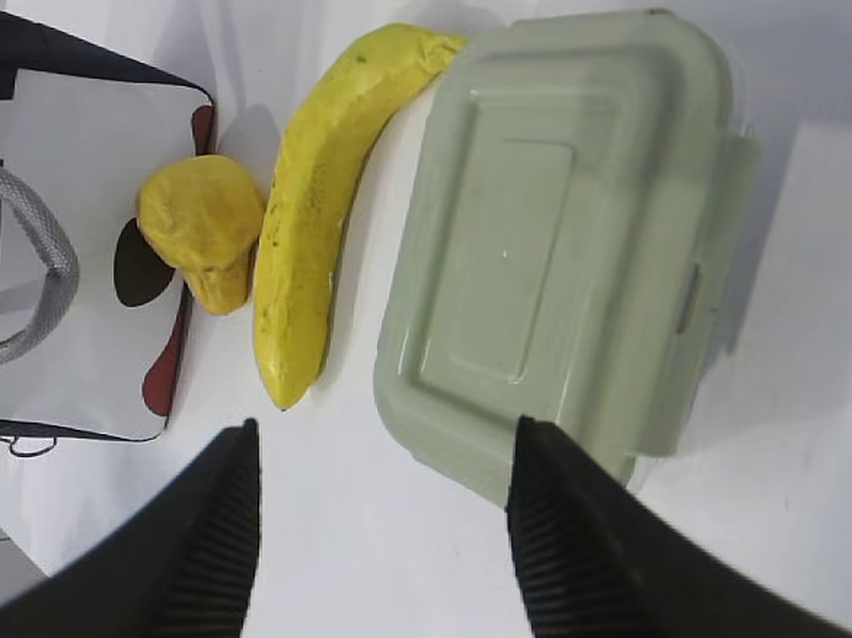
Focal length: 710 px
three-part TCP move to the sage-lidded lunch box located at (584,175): right: 6 centimetres; up: 3 centimetres; forward: 10 centimetres
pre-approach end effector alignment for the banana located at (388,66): right: 1 centimetre; up: 5 centimetres
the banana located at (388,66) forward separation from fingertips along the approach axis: 23 centimetres
